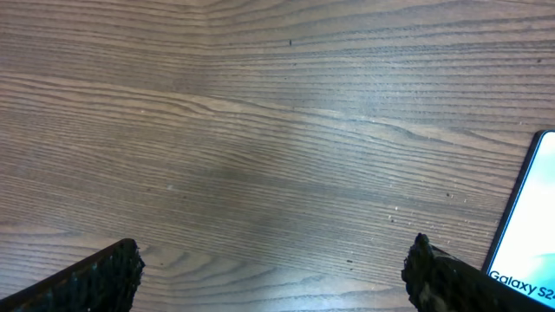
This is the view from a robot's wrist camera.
To reach the phone, the hand has to go right.
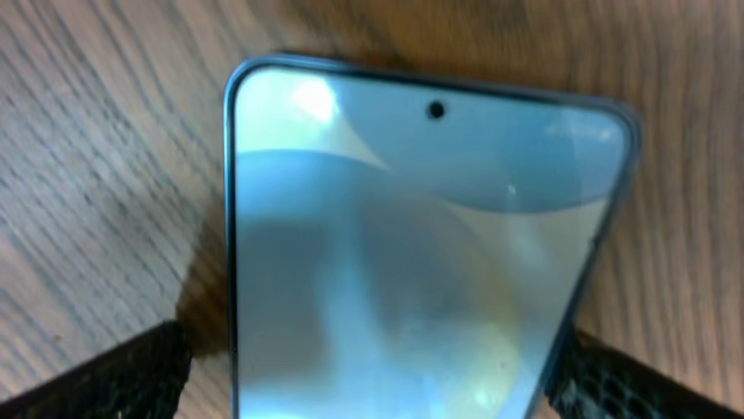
To reach the phone, the hand has to go right.
